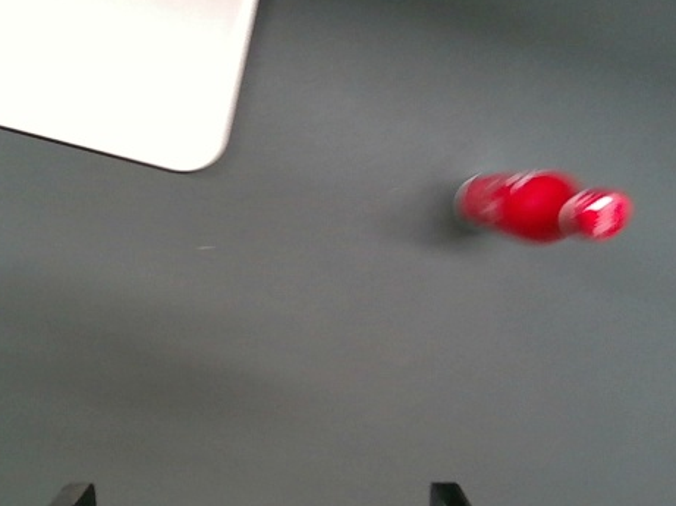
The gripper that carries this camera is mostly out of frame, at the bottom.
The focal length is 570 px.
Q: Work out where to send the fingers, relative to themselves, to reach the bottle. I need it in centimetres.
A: Right by 15.8cm / up by 8.5cm / forward by 20.4cm.
